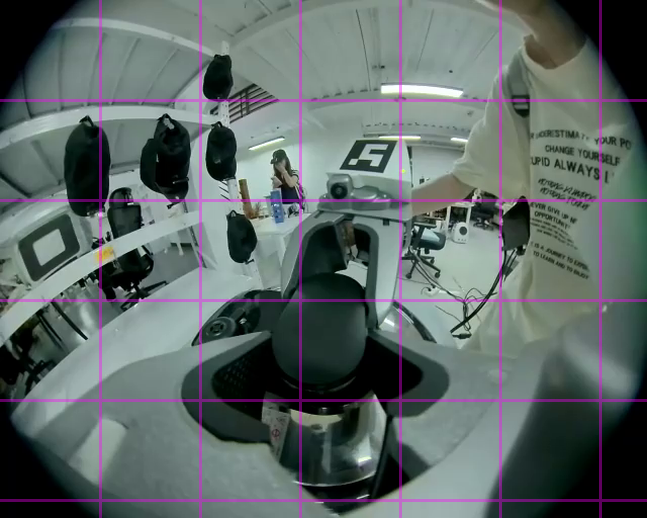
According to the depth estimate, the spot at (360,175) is 13.6 cm from the camera.
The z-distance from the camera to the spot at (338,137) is 357.3 cm.
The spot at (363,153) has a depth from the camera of 14.1 cm.
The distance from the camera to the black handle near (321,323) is 9.5 cm.
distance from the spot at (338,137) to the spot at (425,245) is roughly 383.2 cm
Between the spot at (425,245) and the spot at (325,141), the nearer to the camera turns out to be the spot at (425,245).
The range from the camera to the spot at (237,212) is 66.8 cm.
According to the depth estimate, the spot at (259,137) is 364.0 cm from the camera.
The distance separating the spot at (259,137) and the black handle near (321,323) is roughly 531.7 cm.
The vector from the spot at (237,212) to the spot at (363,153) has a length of 69.4 cm.
